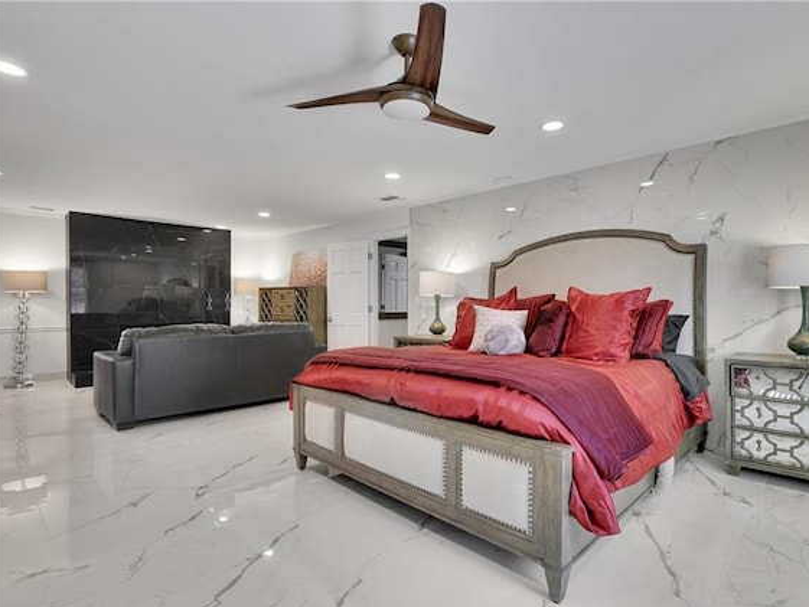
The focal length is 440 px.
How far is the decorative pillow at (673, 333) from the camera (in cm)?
327.9
